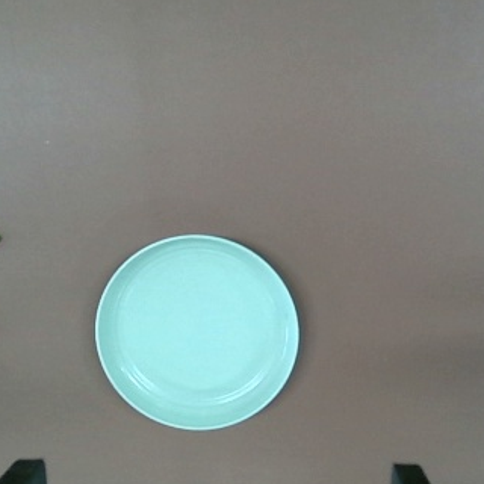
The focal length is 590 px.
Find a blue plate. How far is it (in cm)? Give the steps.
Position in the image: (195, 328)
Edges: (96, 332), (298, 332)
Apparent size = 298 - 96 = 202 px
Real size ≈ 19.9 cm
Depth = focal length · real size / apparent size = 590 · 19.9 / 202 = 58.1 cm
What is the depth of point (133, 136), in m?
0.563
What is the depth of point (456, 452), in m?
0.619
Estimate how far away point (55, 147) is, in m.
0.566
